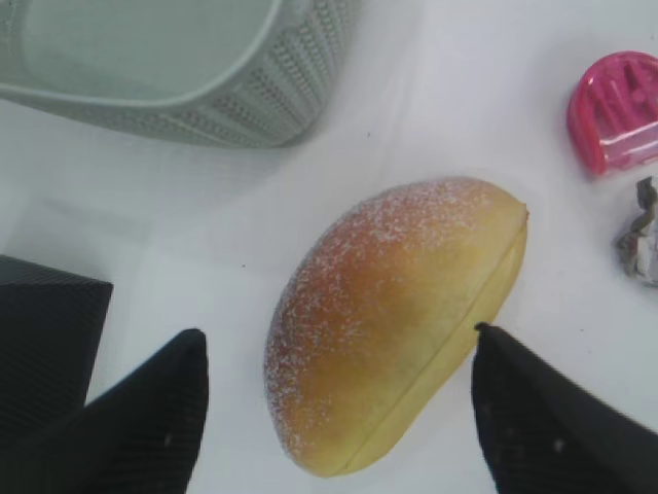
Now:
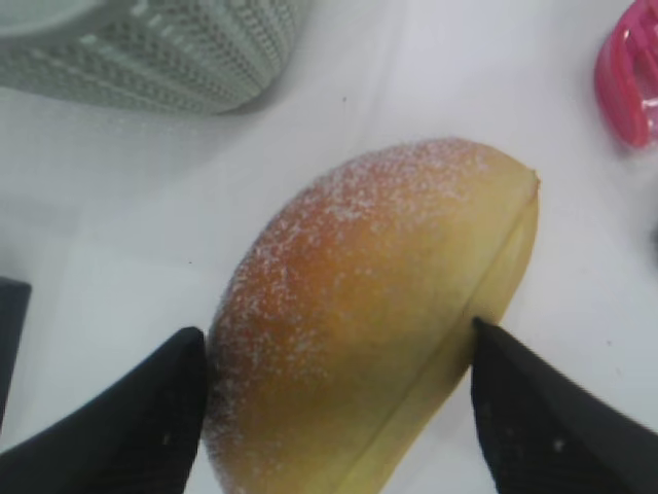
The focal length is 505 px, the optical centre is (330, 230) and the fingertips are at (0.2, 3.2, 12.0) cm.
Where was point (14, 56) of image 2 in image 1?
[146, 116]
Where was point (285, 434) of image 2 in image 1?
[334, 395]
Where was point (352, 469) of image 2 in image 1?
[382, 422]
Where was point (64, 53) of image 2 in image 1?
[184, 116]
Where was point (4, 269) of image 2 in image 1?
[91, 271]
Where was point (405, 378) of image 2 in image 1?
[424, 356]
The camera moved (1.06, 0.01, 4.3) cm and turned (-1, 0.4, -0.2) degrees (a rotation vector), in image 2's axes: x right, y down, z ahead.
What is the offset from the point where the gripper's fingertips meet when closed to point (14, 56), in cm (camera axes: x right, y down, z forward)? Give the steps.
In image 1: (146, 116)
Lens distortion: small
With the camera's turn undone = (146, 116) rotated by (1, -0.4, 0.2) degrees = (142, 106)
Parallax in x = 142 - 14 = 128 px
Pixels from centre = 142 - 330 = -188 px
Depth = (focal length × move right - pixels from centre × move ahead) / parallax = (505 × 1.06 - (-188) × 4.3) / 128 = (535.3 - (-808.4)) / 128 = 1343.7 / 128 = 10.5 cm
Right of the camera = (x - centre x) × depth / focal length = (14 - 330) × 10.5 / 505 = -6.6 cm
Down from the camera = (y - centre y) × depth / focal length = (56 - 230) × 10.5 / 505 = -3.6 cm
Offset = (right, down, depth) - fingertips = (-6.6, -3.6, 10.5) - (0.2, 3.2, 12.0) = (-6.8, -6.8, -1.5) cm
Between the fingers? no
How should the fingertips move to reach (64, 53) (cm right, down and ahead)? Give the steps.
In image 1: (184, 116)
Lens distortion: small
With the camera's turn undone = (184, 116) rotated by (1, -0.4, 0.2) degrees = (180, 106)
Parallax in x = 180 - 64 = 116 px
Pixels from centre = 180 - 330 = -150 px
Depth = (focal length × move right - pixels from centre × move ahead) / parallax = (505 × 1.06 - (-150) × 4.3) / 116 = (535.3 - (-645)) / 116 = 1180.3 / 116 = 10.2 cm
Right of the camera = (x - centre x) × depth / focal length = (64 - 330) × 10.2 / 505 = -5.4 cm
Down from the camera = (y - centre y) × depth / focal length = (53 - 230) × 10.2 / 505 = -3.6 cm
Offset = (right, down, depth) - fingertips = (-5.4, -3.6, 10.2) - (0.2, 3.2, 12.0) = (-5.6, -6.8, -1.8) cm
Between the fingers? no
